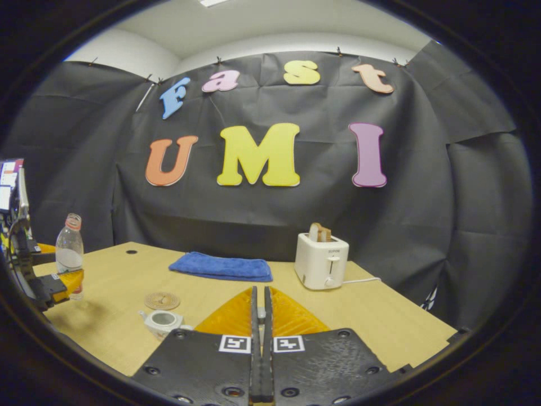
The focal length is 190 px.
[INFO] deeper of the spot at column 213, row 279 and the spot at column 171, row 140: spot at column 171, row 140
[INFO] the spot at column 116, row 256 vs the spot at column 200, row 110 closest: spot at column 116, row 256
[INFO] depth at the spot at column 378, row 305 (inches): 13.3
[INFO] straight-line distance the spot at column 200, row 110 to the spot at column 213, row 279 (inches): 36.4
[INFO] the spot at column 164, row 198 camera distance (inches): 32.3
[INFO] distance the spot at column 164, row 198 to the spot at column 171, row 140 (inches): 13.9
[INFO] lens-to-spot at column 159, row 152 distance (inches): 32.6
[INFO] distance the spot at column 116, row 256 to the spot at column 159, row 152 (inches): 24.9
